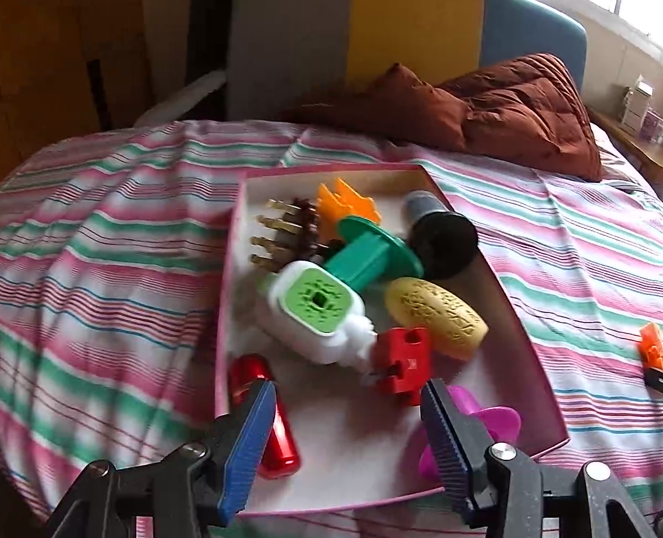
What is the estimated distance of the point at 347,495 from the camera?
0.150 m

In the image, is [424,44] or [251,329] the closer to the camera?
[251,329]

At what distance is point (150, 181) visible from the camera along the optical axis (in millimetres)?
384

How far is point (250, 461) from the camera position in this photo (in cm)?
7.9

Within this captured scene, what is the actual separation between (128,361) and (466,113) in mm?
515

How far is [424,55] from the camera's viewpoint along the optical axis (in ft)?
2.631

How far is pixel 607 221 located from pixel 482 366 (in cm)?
36.8

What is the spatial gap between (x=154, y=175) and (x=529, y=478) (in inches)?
18.60

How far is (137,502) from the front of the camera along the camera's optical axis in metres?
0.056

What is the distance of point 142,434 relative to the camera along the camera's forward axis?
0.164 meters

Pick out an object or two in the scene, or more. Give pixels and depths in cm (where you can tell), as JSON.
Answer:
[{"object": "black cylinder", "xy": [438, 235], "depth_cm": 24.0}, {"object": "red metallic cylinder", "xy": [281, 439], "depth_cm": 15.4}, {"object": "green spool", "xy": [372, 254], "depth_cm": 23.1}, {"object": "pink box", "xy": [520, 317]}, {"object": "red block", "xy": [405, 361], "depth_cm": 17.4}]

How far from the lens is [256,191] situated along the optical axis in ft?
1.078

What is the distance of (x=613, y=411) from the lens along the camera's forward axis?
6.90 inches

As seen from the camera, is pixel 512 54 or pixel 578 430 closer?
pixel 578 430

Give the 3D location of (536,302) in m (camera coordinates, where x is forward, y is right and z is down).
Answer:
(0.253, 0.176, 0.027)

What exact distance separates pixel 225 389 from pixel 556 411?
0.190 meters

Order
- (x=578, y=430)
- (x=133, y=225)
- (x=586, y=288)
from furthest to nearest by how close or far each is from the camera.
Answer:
1. (x=133, y=225)
2. (x=586, y=288)
3. (x=578, y=430)

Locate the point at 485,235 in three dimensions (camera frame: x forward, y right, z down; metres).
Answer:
(0.311, 0.152, -0.035)
